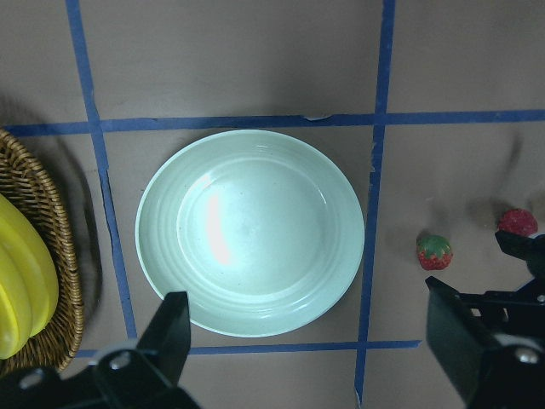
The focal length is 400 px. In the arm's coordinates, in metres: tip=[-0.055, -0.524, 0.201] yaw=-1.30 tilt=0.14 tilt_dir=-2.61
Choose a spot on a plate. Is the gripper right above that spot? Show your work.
Plate: pixel (250, 219)
Where the gripper would land: (288, 172)
Gap right in the image ~ -0.035 m
Gap up in the image ~ -0.042 m
Image right, in the arm's axes = (cos(yaw), sin(yaw)) = (cos(-1.30), sin(-1.30)) = (0.267, -0.964)
Image up, in the arm's axes = (-sin(yaw), cos(yaw)) = (0.964, 0.267)
Move = gap right * image right + gap up * image up = -0.035 * (0.267, -0.964) + (-0.042) * (0.964, 0.267) = (-0.050, 0.023) m
New position = tip + move = (-0.055, -0.524) + (-0.050, 0.023) = (-0.105, -0.501) m
Length of the move = sqrt((-0.050)**2 + 0.023**2) = 0.055 m
Lined up (within 0.02 m)? 0.055 >= 0.02, so no
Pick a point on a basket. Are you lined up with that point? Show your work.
Basket: pixel (27, 185)
Where the gripper would land: (288, 172)
Gap right in the image ~ -0.220 m
Gap up in the image ~ -0.003 m
Image right, in the arm's axes = (cos(yaw), sin(yaw)) = (cos(-1.30), sin(-1.30)) = (0.267, -0.964)
Image up, in the arm's axes = (-sin(yaw), cos(yaw)) = (0.964, 0.267)
Move = gap right * image right + gap up * image up = -0.220 * (0.267, -0.964) + (-0.003) * (0.964, 0.267) = (-0.062, 0.211) m
New position = tip + move = (-0.055, -0.524) + (-0.062, 0.211) = (-0.117, -0.313) m
Length of the move = sqrt((-0.062)**2 + 0.211**2) = 0.220 m
Lined up (within 0.02 m)? 0.220 >= 0.02, so no
